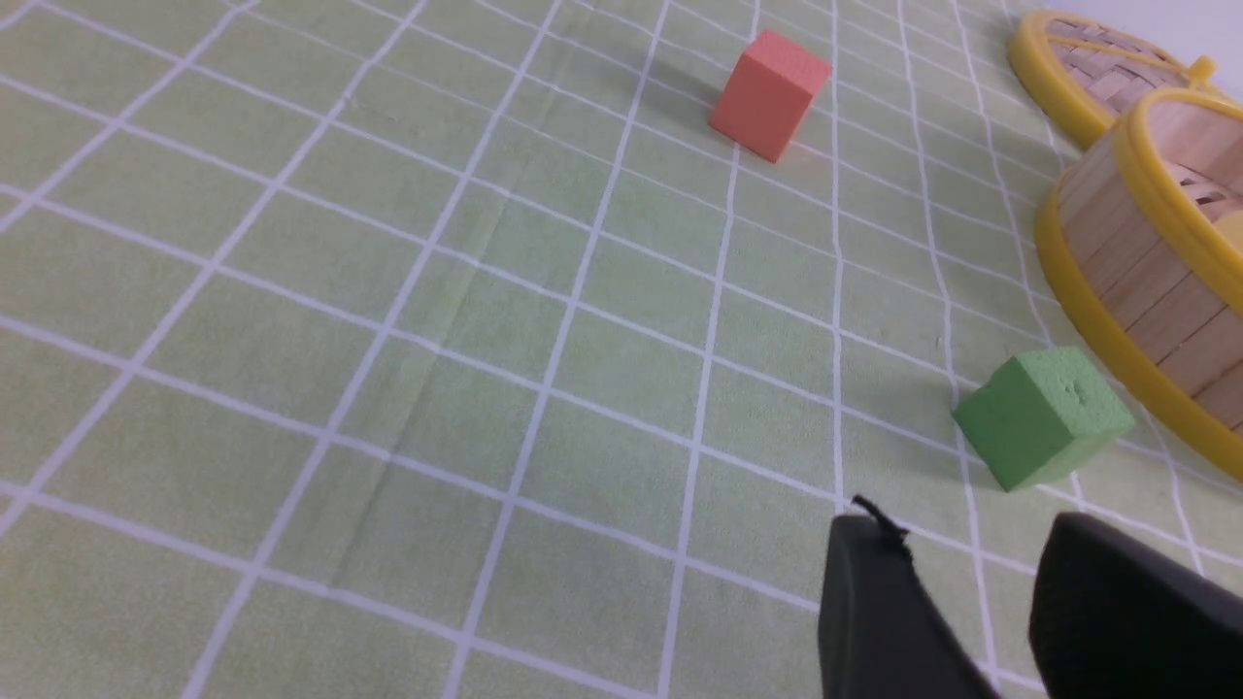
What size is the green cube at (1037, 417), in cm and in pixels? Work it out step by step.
Actual size ≈ 5.0 cm
Edges: (982, 458), (1099, 372)
Size in pixels = √((1099 - 982)² + (458 - 372)²) = 145 px
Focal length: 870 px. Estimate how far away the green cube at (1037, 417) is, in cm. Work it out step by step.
Depth = focal length · actual size / size in pixels = 870 · 5.0 / 145 = 30.0 cm
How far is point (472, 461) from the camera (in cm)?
24.7
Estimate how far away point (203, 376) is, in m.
0.234
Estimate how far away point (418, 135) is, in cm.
33.1
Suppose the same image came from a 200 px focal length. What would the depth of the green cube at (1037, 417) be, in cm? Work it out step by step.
Depth = focal length · actual size / size in pixels = 200 · 5.0 / 145 = 6.9 cm
